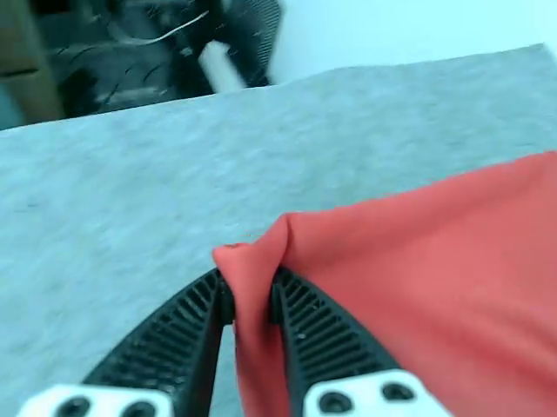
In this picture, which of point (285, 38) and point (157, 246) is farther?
point (285, 38)

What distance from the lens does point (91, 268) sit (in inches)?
10.03

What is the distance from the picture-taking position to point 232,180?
311 millimetres

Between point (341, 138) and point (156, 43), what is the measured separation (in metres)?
1.248

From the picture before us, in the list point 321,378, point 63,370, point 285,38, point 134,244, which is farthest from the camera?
point 285,38

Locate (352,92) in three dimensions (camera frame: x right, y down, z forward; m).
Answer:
(0.081, -0.111, 0.390)

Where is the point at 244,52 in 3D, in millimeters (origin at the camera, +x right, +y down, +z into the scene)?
(-85, -509, 1322)

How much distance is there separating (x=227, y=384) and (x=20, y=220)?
0.172 m

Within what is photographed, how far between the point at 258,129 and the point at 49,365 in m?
0.228

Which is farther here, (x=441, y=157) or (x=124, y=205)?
(x=441, y=157)

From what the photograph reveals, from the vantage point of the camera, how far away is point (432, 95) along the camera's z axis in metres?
0.410

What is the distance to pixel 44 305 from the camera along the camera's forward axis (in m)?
0.238

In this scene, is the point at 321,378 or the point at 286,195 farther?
the point at 286,195

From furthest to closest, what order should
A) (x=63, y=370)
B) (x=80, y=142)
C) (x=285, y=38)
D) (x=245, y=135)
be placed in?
(x=285, y=38)
(x=245, y=135)
(x=80, y=142)
(x=63, y=370)

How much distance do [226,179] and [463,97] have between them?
0.909 feet

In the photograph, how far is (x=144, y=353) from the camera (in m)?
0.088

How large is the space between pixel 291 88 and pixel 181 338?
0.322 m

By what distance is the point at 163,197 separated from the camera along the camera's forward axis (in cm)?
29.2

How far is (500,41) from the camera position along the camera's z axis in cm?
57.8

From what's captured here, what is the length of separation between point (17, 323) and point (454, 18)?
0.713 m

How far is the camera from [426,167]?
14.03 inches

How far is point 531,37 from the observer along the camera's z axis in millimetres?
537

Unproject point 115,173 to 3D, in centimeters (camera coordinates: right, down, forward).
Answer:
(-11.4, -2.4, 29.5)
